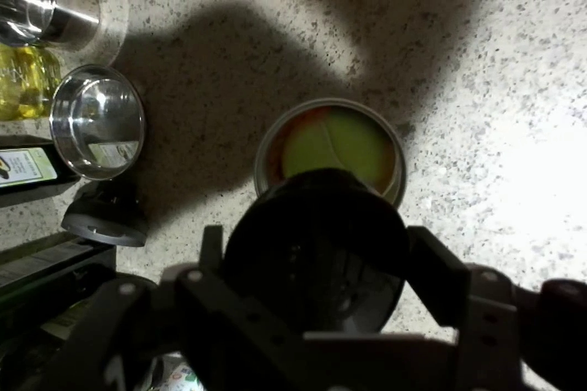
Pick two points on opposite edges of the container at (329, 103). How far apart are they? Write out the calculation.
Physical size ≈ 7.3 cm
Edge pixels: (259, 143), (404, 156)
Size in pixels = √((404 − 259)² + (156 − 143)²) = 146 px
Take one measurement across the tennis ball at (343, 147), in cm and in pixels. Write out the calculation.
Physical size ≈ 5.8 cm
Edge pixels: (286, 138), (394, 155)
Size in pixels = √((394 − 286)² + (155 − 138)²) = 109 px
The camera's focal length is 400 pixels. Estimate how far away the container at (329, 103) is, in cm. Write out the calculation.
Distance from the camera = focal length × physical size ÷ size in pixels = 400 × 7.3 ÷ 146 = 20.0 cm
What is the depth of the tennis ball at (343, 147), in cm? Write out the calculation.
Distance from the camera = focal length × physical size ÷ size in pixels = 400 × 5.8 ÷ 109 = 21.3 cm
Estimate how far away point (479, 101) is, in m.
0.360
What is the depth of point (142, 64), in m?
0.467
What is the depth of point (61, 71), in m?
0.501
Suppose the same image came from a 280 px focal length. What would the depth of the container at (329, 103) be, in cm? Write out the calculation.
Distance from the camera = focal length × physical size ÷ size in pixels = 280 × 7.3 ÷ 146 = 14.0 cm
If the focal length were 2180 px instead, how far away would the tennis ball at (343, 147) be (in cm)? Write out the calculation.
Distance from the camera = focal length × physical size ÷ size in pixels = 2180 × 5.8 ÷ 109 = 116.0 cm
